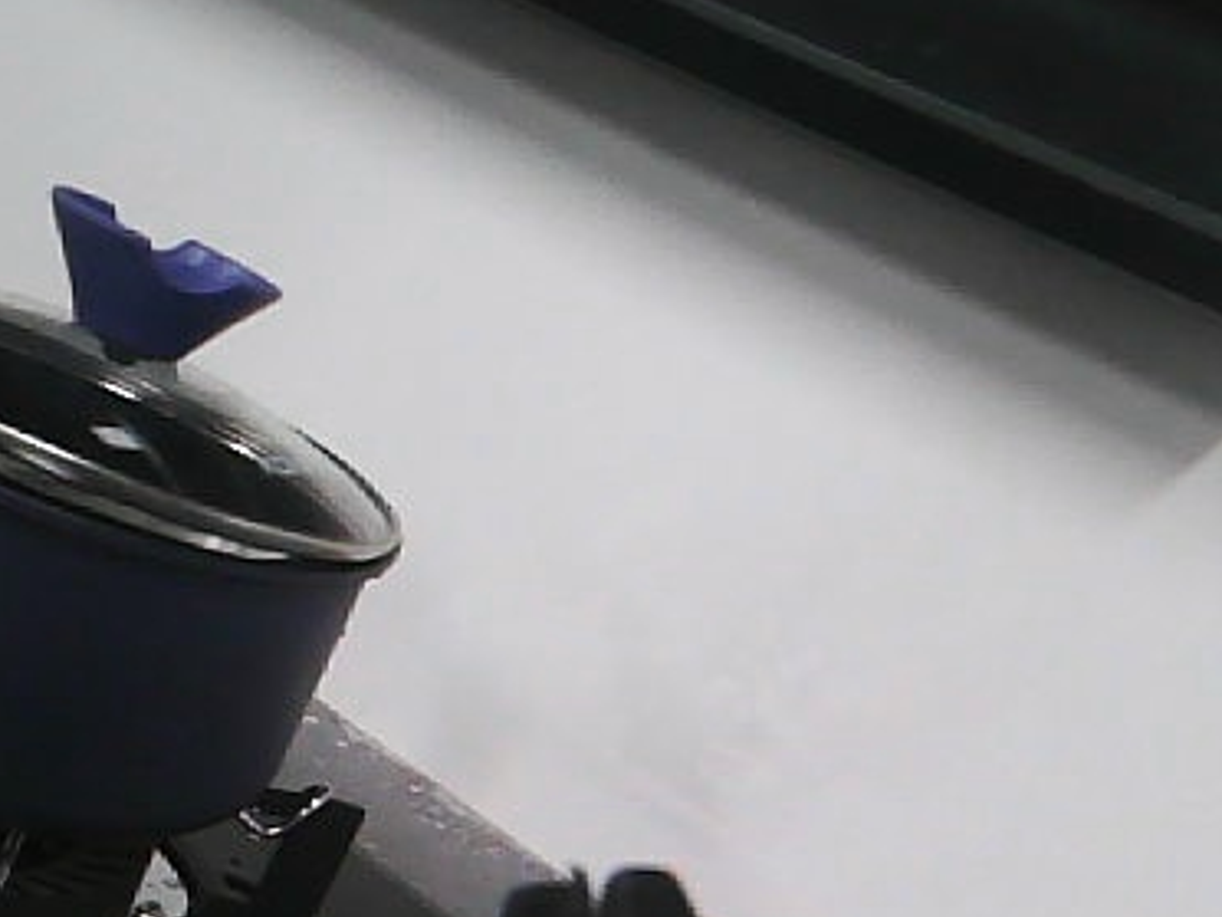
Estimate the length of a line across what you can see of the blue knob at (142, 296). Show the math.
True span ~ 3.3 cm
Endpoints: (115, 359), (164, 248)
Span in pixels = sqrt((164 - 115)**2 + (359 - 248)**2) = 121 px
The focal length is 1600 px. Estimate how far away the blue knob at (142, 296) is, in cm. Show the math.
Depth = focal length * true span / span in pixels = 1600 * 3.3 / 121 = 43.6 cm
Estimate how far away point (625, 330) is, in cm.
66.7
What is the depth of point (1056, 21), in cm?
55.1
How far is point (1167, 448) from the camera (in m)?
0.573
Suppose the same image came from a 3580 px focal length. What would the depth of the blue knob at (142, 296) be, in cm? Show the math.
Depth = focal length * true span / span in pixels = 3580 * 3.3 / 121 = 97.6 cm
